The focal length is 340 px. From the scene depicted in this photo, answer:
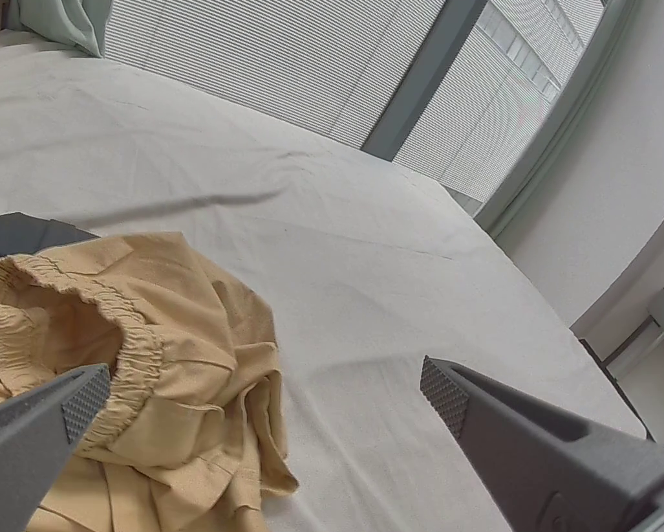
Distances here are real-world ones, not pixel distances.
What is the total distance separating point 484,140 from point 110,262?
1.99m

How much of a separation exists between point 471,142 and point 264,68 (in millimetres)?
1215

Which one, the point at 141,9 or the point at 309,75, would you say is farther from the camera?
the point at 309,75

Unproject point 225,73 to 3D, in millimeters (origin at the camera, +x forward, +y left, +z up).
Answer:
(1046, 371, 698)

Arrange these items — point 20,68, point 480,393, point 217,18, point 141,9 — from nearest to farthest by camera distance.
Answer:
point 480,393, point 20,68, point 141,9, point 217,18

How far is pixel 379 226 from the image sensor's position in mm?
865

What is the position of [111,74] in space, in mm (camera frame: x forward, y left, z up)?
(690, 596, 519)

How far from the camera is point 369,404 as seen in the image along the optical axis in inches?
16.91

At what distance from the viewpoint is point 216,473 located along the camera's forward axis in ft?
0.73

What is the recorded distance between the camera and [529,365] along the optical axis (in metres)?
0.75

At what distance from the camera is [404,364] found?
521 millimetres

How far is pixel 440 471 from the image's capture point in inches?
16.18

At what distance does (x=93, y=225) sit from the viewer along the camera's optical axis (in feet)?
1.14

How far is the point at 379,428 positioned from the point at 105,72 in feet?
3.36

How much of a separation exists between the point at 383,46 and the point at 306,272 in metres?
1.21

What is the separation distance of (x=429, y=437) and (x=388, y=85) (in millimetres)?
1434

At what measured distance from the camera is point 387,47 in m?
1.27

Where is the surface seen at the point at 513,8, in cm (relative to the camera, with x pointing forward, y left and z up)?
(126.6, -95.6, 116.5)

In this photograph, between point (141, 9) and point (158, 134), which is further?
point (141, 9)

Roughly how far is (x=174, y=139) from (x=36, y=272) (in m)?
0.54

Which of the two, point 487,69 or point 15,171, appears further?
point 487,69

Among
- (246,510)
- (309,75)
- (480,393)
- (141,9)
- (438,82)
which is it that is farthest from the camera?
(438,82)

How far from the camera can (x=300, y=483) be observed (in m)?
0.31
